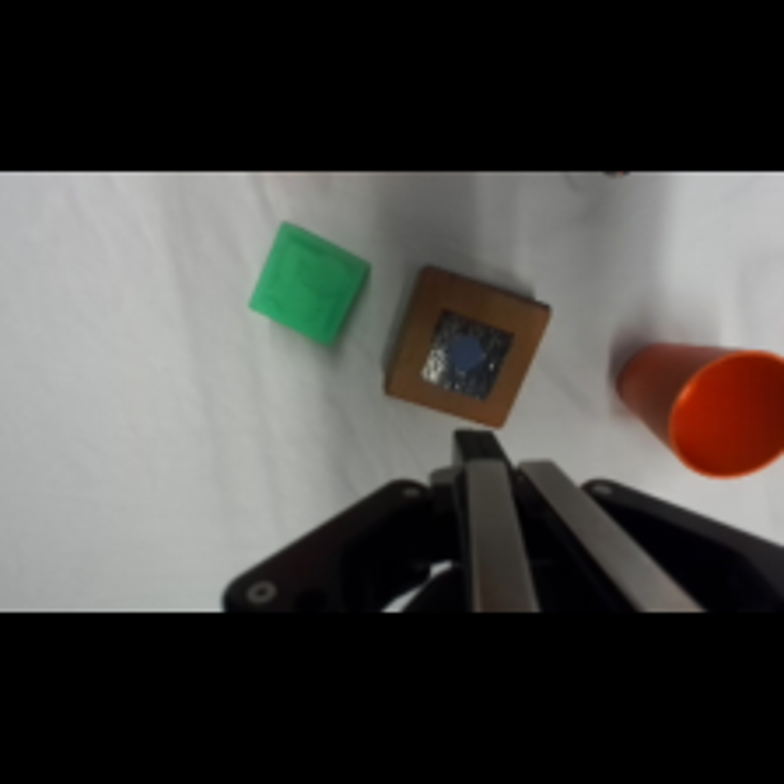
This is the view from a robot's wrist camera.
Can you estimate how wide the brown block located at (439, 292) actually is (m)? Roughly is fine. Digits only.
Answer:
0.09
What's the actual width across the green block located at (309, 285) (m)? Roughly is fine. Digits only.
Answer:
0.06
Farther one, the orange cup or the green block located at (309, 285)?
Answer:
orange cup
